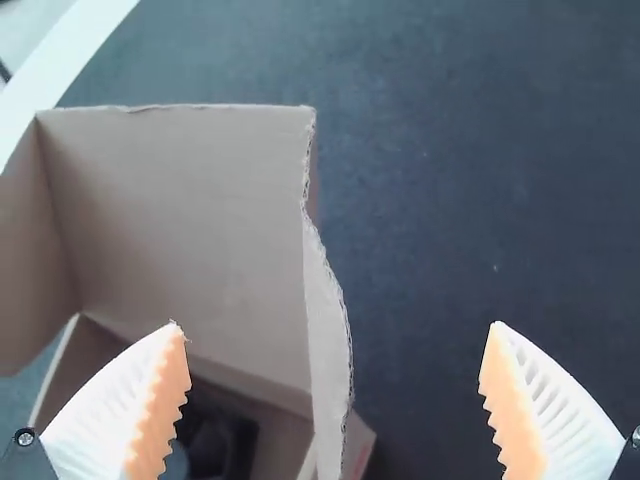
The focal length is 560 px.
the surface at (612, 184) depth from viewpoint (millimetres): 359
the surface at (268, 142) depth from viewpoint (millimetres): 197
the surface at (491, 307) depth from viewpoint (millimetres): 337
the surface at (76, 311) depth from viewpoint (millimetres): 310
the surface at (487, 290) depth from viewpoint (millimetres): 345
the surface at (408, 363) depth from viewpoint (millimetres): 333
